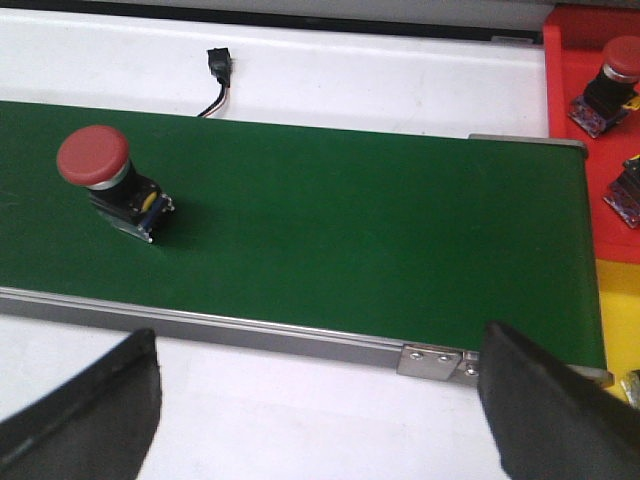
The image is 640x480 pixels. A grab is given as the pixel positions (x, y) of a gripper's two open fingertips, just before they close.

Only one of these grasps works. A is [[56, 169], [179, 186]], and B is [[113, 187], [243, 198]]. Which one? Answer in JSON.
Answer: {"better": "A", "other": "finger_hits_object"}

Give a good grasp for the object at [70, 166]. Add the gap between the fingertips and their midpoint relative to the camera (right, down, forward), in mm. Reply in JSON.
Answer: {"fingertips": [[70, 214], [160, 154]], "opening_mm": 59, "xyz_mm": [-115, -26, 284]}

